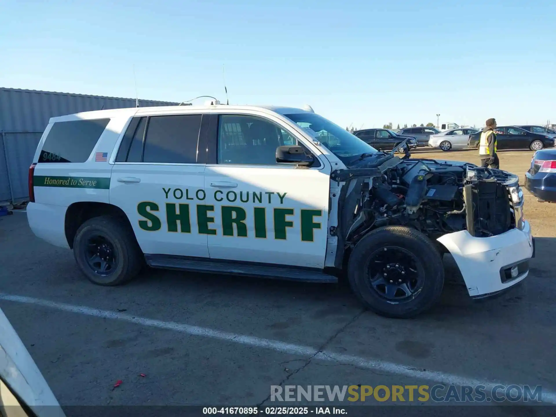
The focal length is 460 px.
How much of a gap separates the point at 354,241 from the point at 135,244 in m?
2.61

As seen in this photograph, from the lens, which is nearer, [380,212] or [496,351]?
[496,351]

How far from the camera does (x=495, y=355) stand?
3641 mm

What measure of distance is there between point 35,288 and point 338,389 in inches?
163

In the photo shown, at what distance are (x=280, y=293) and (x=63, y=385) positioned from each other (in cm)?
241

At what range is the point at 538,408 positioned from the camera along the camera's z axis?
9.83 feet

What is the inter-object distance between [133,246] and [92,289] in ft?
2.45

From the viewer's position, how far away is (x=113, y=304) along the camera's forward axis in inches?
198

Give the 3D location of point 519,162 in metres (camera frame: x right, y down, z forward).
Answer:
(9.60, -1.82, 18.38)

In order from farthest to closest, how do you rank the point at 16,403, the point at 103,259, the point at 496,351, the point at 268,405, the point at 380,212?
the point at 103,259 → the point at 380,212 → the point at 496,351 → the point at 268,405 → the point at 16,403

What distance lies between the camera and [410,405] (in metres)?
3.08

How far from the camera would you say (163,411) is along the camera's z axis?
3092 mm

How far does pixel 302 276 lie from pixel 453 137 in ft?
83.9

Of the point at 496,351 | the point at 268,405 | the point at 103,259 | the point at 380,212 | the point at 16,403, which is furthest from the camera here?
the point at 103,259

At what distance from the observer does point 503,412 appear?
297 centimetres

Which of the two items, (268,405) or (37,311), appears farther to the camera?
(37,311)

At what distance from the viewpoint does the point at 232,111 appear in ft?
16.1

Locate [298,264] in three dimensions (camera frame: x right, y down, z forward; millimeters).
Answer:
(202, 566, 4637)

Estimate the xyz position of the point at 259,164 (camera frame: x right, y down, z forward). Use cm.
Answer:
(-19, -45, 469)

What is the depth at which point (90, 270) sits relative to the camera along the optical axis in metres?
5.66

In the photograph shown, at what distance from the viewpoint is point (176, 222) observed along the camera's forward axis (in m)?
5.01

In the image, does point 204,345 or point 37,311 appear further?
point 37,311

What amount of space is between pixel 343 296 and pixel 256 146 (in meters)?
1.86
